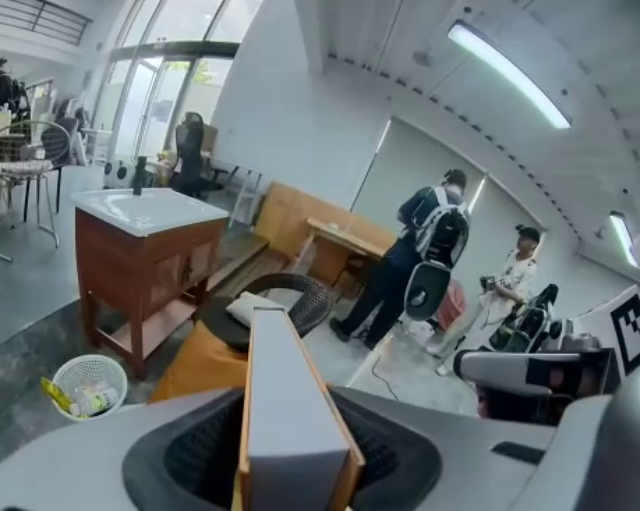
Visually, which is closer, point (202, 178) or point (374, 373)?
point (374, 373)

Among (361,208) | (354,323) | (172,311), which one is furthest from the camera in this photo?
(361,208)

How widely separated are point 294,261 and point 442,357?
2.604 meters

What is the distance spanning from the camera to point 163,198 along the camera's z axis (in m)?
0.882

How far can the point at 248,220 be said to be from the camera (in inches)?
125.37

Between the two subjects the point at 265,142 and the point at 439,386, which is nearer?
the point at 439,386

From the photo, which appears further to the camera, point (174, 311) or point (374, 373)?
point (374, 373)

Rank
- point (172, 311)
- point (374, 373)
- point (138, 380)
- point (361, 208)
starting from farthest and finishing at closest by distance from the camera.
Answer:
point (361, 208)
point (374, 373)
point (172, 311)
point (138, 380)

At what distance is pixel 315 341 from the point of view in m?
1.805

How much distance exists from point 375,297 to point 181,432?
2098 millimetres

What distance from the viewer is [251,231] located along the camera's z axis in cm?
320.1

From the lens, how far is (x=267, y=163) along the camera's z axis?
10.232 feet

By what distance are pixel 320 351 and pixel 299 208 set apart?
85.92 inches

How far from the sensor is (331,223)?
3076mm

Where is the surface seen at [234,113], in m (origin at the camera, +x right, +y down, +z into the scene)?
(-1.236, -2.295, 2.907)

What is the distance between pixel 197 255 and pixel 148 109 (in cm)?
452.2

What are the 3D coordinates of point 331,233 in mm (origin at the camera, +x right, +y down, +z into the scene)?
(135, -269, 2578)

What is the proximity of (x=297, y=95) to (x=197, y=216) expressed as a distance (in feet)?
10.083

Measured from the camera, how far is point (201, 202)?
111.0 cm

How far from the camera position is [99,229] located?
505mm

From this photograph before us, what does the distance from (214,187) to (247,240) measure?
2.745 ft

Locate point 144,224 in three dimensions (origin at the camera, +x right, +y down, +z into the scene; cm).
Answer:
(-56.3, -11.9, 55.0)

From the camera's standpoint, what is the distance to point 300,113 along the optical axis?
2981mm
